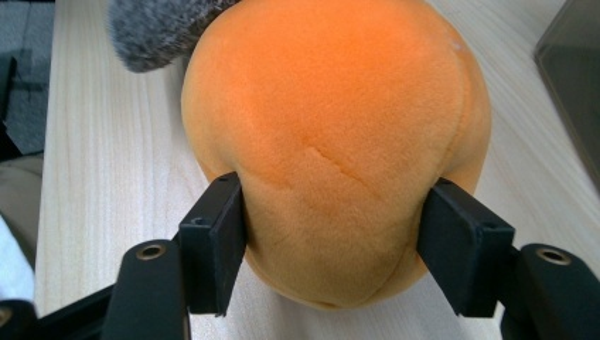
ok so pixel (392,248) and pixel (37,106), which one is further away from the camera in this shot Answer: pixel (37,106)
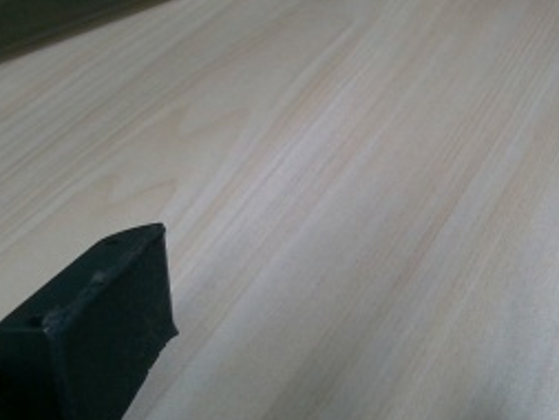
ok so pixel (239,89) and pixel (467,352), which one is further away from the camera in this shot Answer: pixel (239,89)
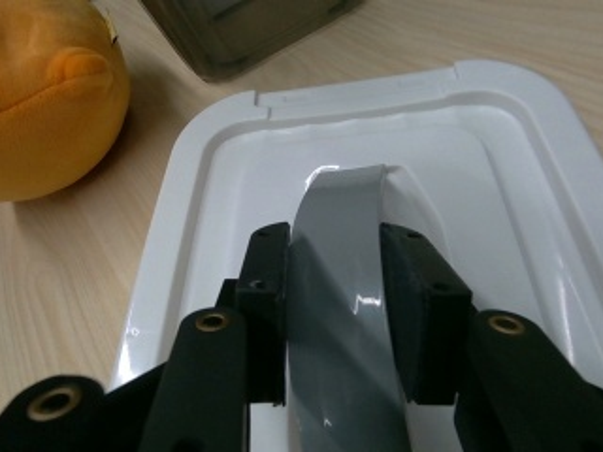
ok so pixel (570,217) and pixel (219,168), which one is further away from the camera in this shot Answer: pixel (219,168)
